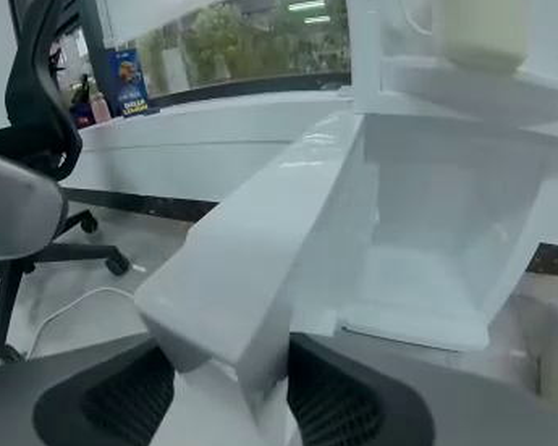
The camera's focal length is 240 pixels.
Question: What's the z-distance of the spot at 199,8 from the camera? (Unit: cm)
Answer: approx. 73.9 cm

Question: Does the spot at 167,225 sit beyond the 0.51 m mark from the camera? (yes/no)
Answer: yes

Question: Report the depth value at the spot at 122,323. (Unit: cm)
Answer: approx. 49.2 cm

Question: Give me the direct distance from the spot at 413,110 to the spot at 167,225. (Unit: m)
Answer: approx. 0.838 m

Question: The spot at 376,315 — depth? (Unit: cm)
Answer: approx. 46.4 cm

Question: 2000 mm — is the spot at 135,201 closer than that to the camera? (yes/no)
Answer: yes

